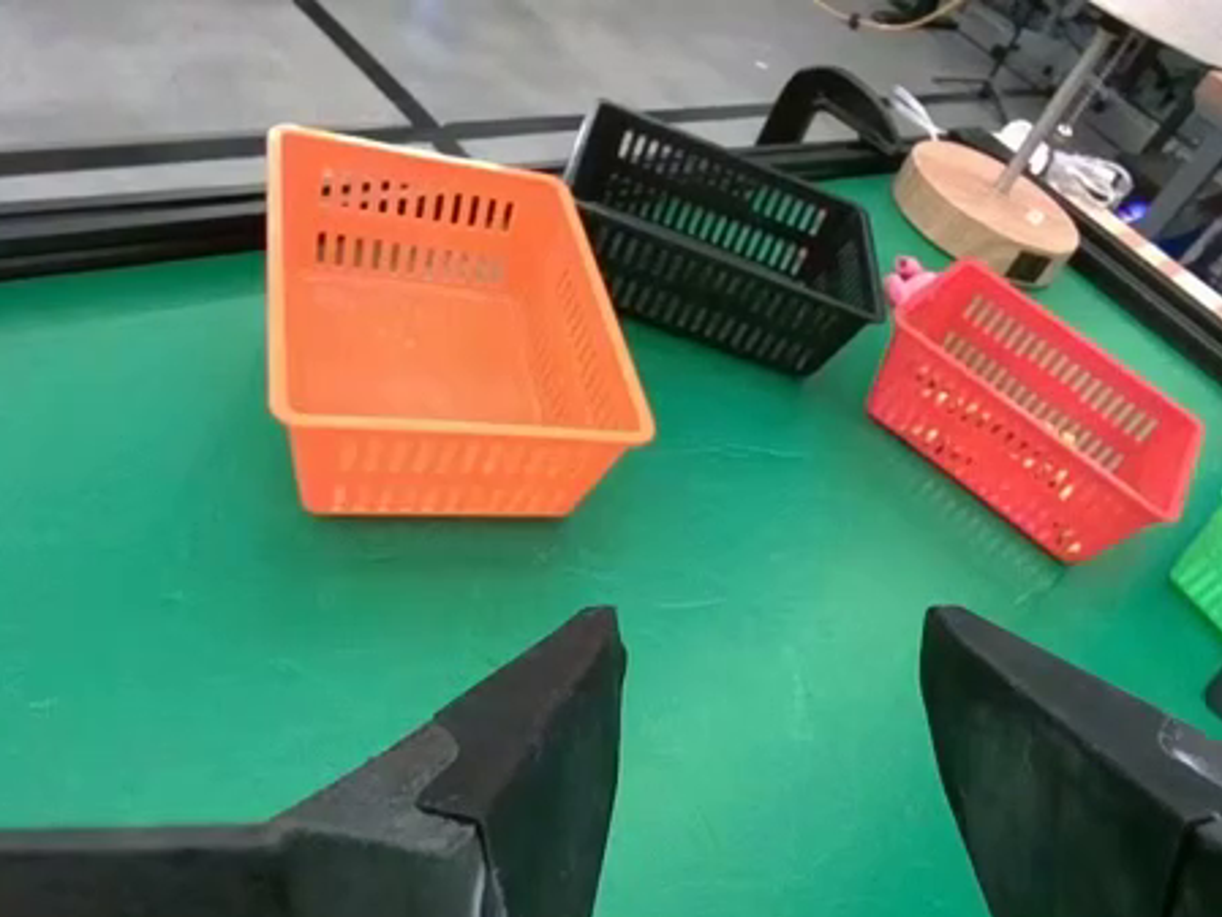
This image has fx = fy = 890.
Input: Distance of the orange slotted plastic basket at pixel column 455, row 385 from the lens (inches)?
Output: 13.8 inches
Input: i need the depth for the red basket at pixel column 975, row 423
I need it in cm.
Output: 41.2 centimetres
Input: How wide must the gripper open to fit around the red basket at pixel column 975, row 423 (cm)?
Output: 15.1 centimetres
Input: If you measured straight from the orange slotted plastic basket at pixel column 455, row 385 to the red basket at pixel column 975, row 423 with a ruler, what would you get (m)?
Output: 0.235 metres
